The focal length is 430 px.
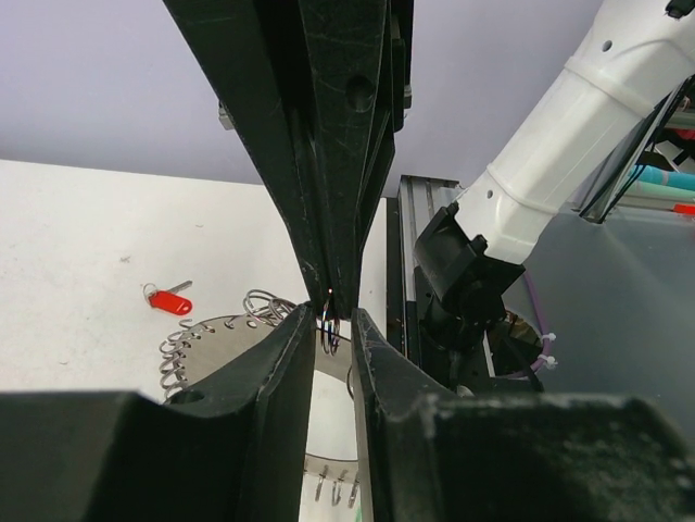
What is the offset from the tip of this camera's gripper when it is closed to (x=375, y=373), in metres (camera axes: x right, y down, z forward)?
(0.011, 0.005, -0.062)

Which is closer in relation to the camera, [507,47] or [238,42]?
[238,42]

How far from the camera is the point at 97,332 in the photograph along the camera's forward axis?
435 mm

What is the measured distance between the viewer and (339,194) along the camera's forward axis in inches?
5.09

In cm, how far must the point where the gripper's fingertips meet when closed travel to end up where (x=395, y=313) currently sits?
34.4

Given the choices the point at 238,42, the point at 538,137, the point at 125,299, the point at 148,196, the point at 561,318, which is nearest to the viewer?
the point at 238,42

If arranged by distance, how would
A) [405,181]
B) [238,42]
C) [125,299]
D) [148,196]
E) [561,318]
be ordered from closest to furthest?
[238,42] < [125,299] < [561,318] < [148,196] < [405,181]

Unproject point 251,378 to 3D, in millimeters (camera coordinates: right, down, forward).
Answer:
(-19, 22, 84)

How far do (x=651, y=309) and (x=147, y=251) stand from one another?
625mm

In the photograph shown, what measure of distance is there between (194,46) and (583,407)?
0.375ft

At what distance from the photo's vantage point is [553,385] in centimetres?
43.2

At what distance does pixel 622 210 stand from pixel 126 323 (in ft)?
2.360

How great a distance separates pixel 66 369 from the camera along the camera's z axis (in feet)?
1.319

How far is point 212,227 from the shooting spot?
0.563 metres

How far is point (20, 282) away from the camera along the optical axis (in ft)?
1.549

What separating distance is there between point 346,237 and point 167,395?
1.079 ft

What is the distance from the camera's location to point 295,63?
11.9 centimetres

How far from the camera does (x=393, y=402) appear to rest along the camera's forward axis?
0.232 feet

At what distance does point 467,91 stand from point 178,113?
415 millimetres

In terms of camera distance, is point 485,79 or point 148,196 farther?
point 148,196

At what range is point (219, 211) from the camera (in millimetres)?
587

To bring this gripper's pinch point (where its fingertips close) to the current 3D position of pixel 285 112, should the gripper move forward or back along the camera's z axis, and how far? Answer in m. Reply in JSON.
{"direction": "back", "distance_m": 0.030}

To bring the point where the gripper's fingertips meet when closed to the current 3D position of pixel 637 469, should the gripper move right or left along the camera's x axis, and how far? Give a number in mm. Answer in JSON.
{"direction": "right", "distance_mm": 26}

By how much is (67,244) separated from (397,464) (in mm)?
595

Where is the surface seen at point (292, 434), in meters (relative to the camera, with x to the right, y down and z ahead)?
(-0.012, 0.039, 0.098)

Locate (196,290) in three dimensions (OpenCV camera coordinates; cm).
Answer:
(-16.9, 2.8, 48.4)

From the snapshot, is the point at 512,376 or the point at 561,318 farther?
the point at 561,318
